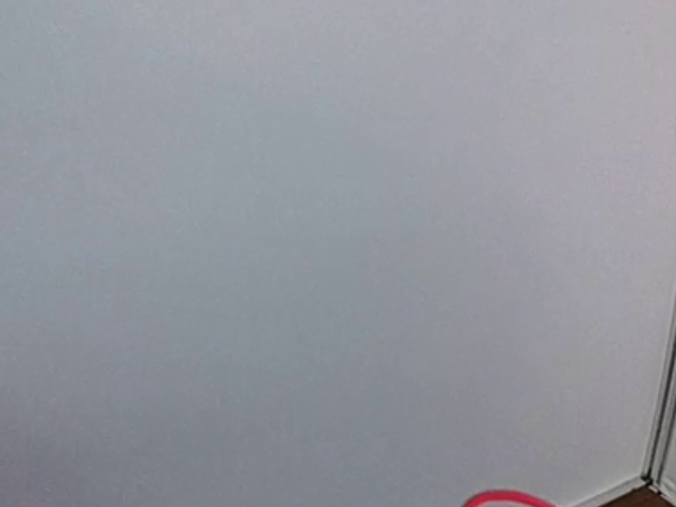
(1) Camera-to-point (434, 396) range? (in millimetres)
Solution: 714 mm
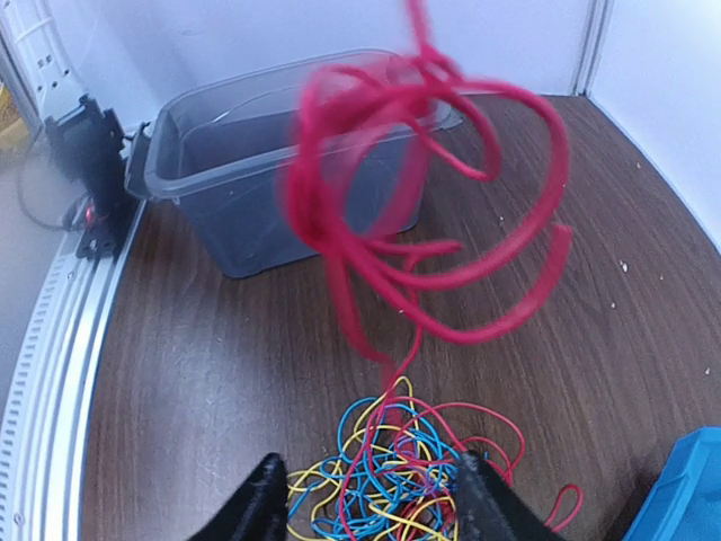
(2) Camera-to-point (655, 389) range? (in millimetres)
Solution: 249 mm
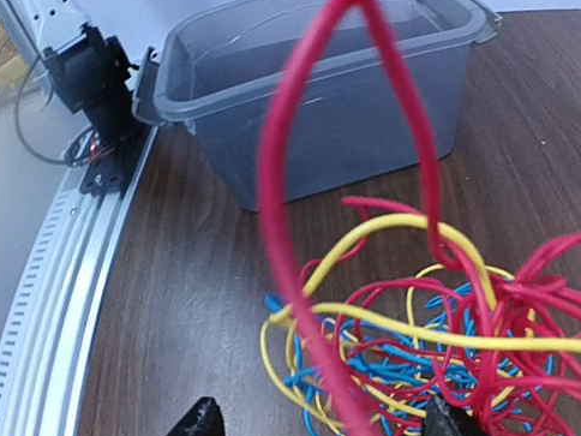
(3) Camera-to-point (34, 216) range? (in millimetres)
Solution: 435 mm
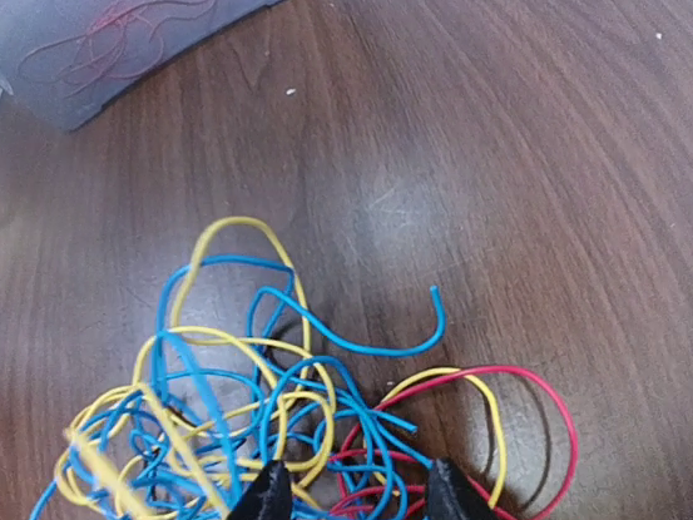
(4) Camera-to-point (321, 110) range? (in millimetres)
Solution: 185 mm
